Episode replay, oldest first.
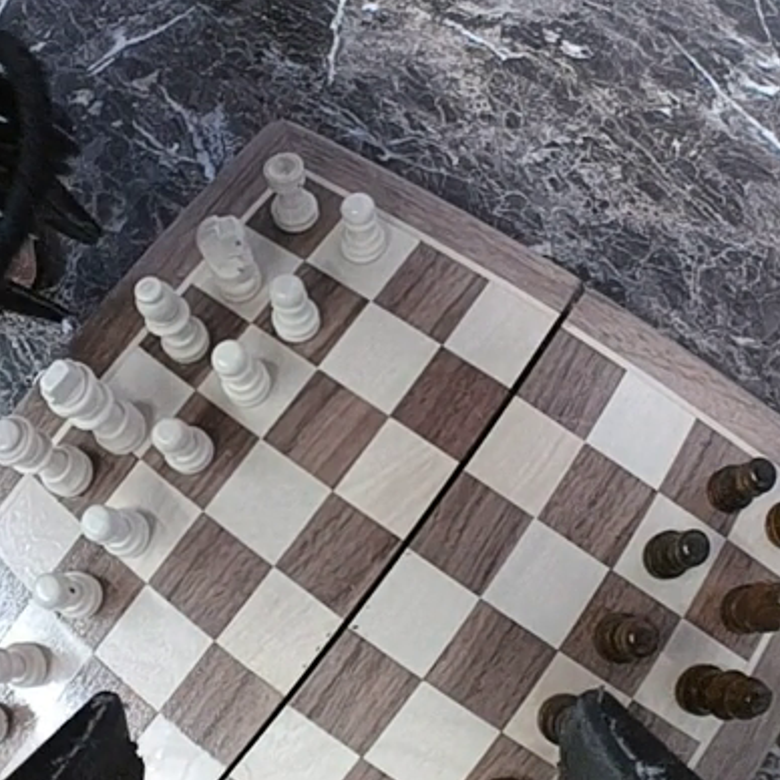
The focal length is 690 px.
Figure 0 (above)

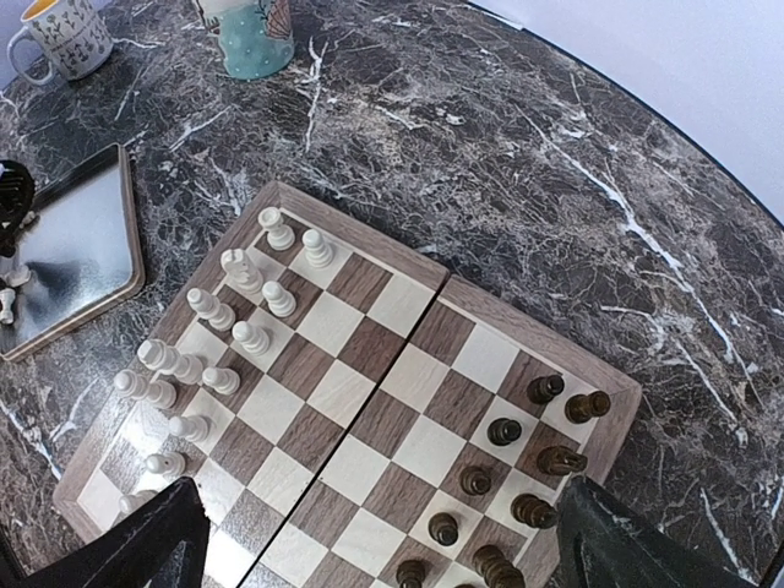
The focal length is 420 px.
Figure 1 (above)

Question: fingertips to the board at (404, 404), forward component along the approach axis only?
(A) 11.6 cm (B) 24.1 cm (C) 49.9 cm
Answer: (A)

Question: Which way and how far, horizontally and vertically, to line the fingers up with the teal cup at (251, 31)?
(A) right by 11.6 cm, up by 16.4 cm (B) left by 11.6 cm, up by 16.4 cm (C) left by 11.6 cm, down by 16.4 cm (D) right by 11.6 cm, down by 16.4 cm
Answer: (B)

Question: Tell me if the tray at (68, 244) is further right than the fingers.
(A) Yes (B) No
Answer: (B)

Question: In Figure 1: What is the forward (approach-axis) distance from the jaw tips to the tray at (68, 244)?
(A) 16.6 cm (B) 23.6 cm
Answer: (B)

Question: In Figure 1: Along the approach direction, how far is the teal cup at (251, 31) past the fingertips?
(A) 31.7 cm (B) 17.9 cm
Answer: (A)

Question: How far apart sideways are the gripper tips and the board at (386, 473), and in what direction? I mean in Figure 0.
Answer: Right by 1.2 cm

